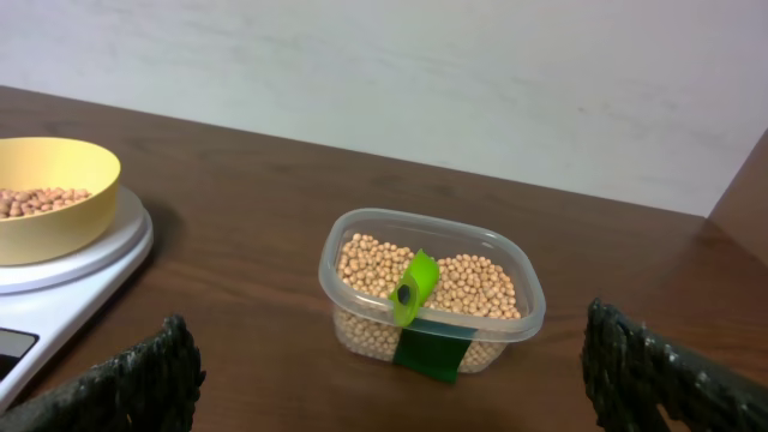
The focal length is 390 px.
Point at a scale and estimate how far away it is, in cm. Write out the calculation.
Location: (57, 289)
Endpoints: (26, 265), (86, 321)
Apparent size = √((86 - 26)² + (321 - 265)²) = 82 px
Physical size ≈ 5.3 cm
Depth = focal length × physical size / apparent size = 390 × 5.3 / 82 = 25.2 cm
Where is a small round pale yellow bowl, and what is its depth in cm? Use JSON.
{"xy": [43, 162], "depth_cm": 30.8}
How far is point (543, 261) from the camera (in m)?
0.462
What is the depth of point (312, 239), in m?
0.403
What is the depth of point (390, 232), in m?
0.333
